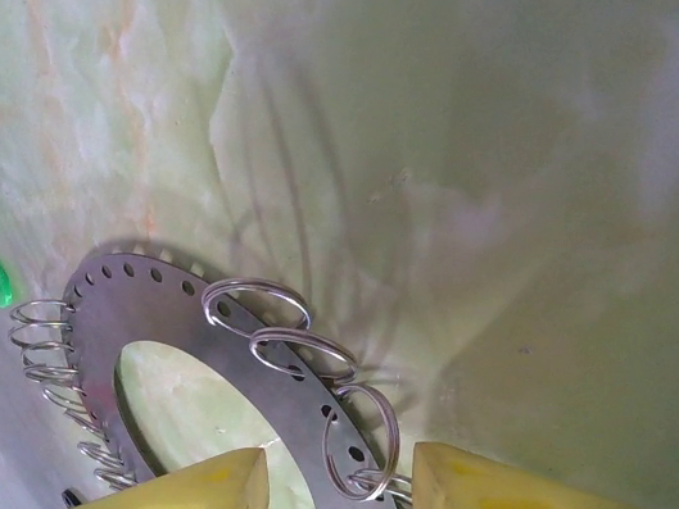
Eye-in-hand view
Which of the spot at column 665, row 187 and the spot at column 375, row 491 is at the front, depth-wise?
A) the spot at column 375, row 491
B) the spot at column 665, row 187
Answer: B
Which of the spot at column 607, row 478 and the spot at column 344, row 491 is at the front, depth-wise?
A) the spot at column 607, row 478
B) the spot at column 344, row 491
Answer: A
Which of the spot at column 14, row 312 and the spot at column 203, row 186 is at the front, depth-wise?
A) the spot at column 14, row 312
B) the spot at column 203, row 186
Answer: B
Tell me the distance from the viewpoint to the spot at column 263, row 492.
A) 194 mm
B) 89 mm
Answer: B
